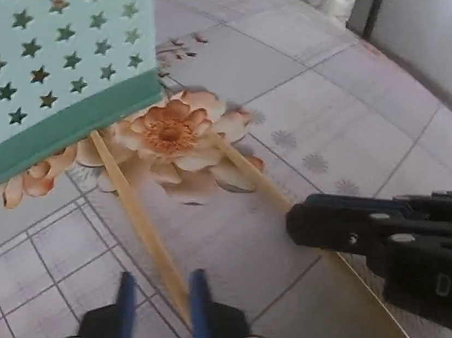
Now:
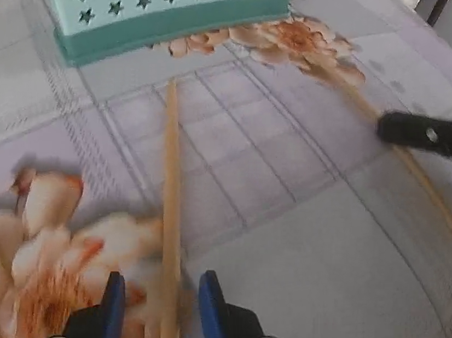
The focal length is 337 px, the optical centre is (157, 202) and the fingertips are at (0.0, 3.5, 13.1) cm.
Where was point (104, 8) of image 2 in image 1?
out of view
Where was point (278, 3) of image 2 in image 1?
[142, 84]
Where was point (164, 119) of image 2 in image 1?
out of view
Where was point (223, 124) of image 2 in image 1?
[49, 309]
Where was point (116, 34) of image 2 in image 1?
out of view
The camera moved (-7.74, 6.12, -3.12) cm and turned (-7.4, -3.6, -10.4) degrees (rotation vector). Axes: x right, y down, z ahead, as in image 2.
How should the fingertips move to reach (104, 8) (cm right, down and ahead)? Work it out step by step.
Match in image 1: out of view, so can't triangulate
Estimated depth: about 17.5 cm
Right of the camera: about -3.2 cm
Down from the camera: about -11.6 cm
From the fingertips = (right, down, depth) - fingertips = (-3.2, -11.6, 17.5) - (0.0, 3.5, 13.1) = (-3.2, -15.1, 4.4) cm
Between the fingers? no
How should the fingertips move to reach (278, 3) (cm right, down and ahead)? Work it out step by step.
Match in image 1: (142, 84)
Lens distortion: too large to triangulate
Estimated depth: about 21.7 cm
Right of the camera: about 9.4 cm
Down from the camera: about -15.6 cm
From the fingertips = (right, down, depth) - fingertips = (9.4, -15.6, 21.7) - (0.0, 3.5, 13.1) = (9.4, -19.1, 8.6) cm
Between the fingers? no
